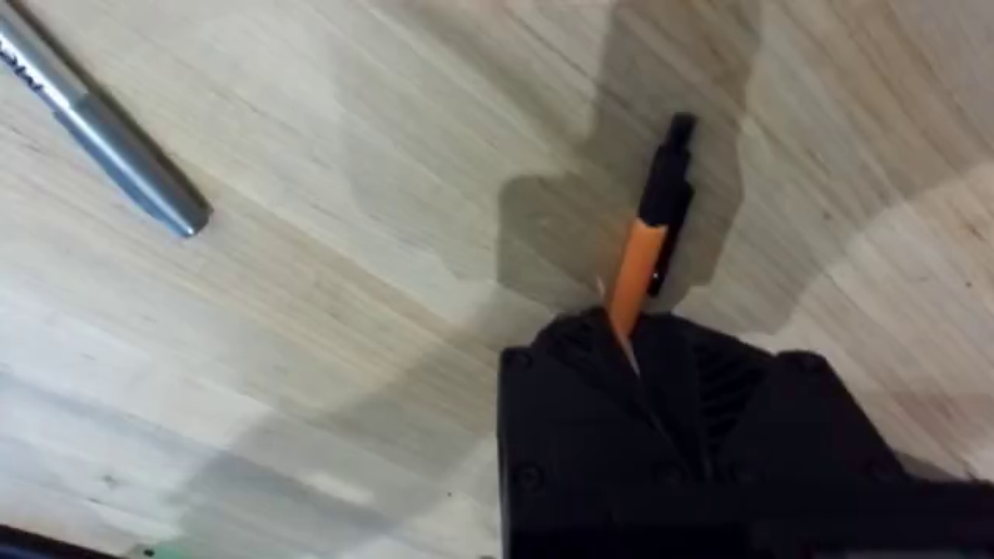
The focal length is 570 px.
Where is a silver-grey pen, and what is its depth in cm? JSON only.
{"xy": [107, 132], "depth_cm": 15.2}
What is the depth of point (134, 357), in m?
0.221
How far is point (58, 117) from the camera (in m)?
0.147
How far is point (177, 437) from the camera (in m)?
0.257
